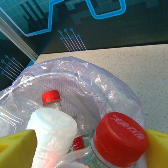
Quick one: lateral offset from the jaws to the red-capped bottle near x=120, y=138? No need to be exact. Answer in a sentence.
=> The lateral move that lines the hand up with the red-capped bottle near x=120, y=138 is 2cm to the right.
